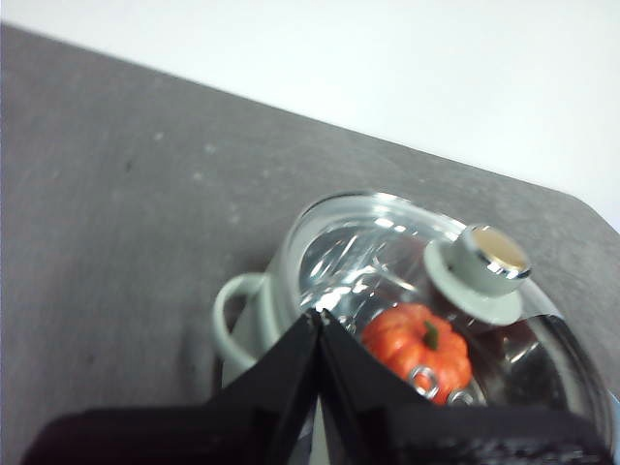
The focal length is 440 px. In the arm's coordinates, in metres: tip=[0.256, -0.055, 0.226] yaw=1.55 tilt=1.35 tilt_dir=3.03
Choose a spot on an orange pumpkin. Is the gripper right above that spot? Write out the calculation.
Orange pumpkin: pixel (418, 348)
Where the gripper would land: below the picture
Gap right in the picture ~ 0.121 m
Gap up in the picture ~ 0.118 m
Picture right, in the arm's axes = (cos(yaw), sin(yaw)) = (cos(1.55), sin(1.55)) = (0.021, 1.000)
Picture up, in the arm's axes = (-sin(yaw), cos(yaw)) = (-1.000, 0.021)
Move = gap right * picture right + gap up * picture up = 0.121 * (0.021, 1.000) + 0.118 * (-1.000, 0.021) = (-0.115, 0.123) m
New position = tip + move = (0.256, -0.055) + (-0.115, 0.123) = (0.141, 0.068) m
Length of the move = sqrt((-0.115)**2 + 0.123**2) = 0.168 m
Lined up (within 0.02 m)? 0.168 >= 0.02, so no
